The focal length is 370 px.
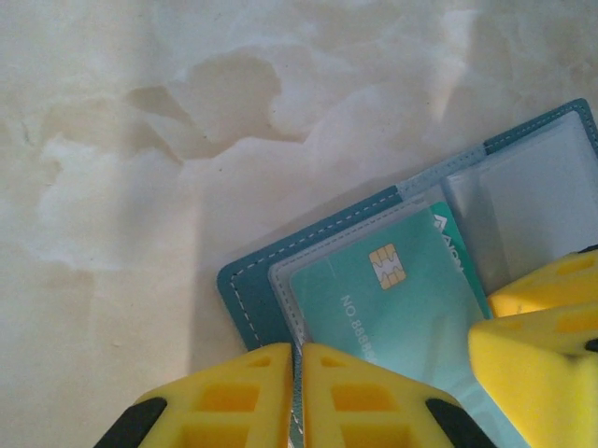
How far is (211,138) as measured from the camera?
9.6 cm

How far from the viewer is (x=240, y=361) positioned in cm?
7.9

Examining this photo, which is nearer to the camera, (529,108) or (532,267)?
(532,267)

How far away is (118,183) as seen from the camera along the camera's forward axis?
8.7cm

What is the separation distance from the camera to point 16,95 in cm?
8.1

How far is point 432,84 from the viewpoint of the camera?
12.4 cm

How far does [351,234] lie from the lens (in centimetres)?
10.0

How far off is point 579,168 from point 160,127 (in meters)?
0.14

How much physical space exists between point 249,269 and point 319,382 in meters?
0.03

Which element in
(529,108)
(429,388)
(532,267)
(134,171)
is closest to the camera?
(429,388)

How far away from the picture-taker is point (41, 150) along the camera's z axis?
0.268ft

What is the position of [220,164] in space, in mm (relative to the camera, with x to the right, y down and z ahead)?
(-19, -16, 96)

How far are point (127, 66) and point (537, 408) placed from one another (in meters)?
0.12

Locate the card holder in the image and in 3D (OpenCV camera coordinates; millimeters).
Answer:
(245, 285), at (-12, 15, 92)

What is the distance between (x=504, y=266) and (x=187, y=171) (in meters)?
0.10

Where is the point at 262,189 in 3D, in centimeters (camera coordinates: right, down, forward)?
(-0.8, -1.0, 9.9)

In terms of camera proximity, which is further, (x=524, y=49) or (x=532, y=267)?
(x=524, y=49)

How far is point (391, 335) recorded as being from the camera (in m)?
0.10
